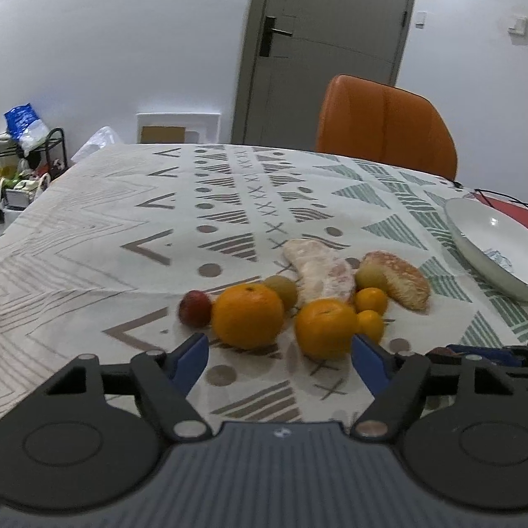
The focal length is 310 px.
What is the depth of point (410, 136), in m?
0.79
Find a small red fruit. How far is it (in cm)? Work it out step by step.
Position in the image: (195, 308)
Endpoints: (193, 327), (196, 290)
Apparent span = sqrt((196 - 193)**2 + (327 - 290)**2) = 37 px
True span ~ 2.3 cm
Distance from the camera = focal length * true span / apparent span = 310 * 2.3 / 37 = 19.3 cm
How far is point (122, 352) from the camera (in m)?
0.16
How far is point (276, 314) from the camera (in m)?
0.18
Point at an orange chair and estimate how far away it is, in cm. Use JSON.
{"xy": [385, 124], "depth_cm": 77.2}
